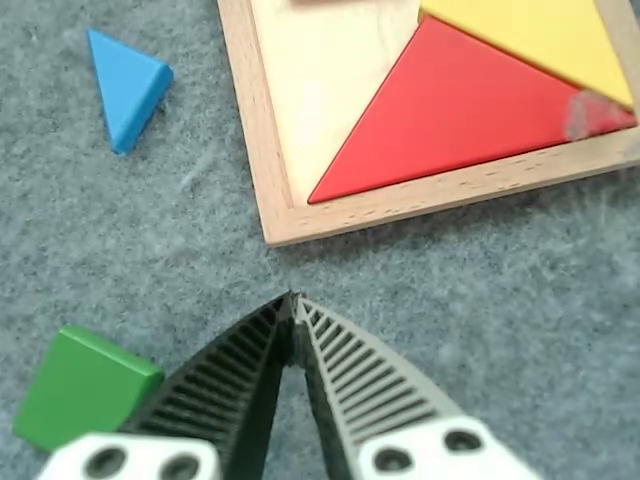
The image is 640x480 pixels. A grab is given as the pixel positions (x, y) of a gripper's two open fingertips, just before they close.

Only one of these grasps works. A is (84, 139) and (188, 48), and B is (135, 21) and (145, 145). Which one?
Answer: A

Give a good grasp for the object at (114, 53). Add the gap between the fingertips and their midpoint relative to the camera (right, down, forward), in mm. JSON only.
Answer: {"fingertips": [[80, 108], [205, 62]], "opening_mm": 47, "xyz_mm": [-61, -54, 156]}

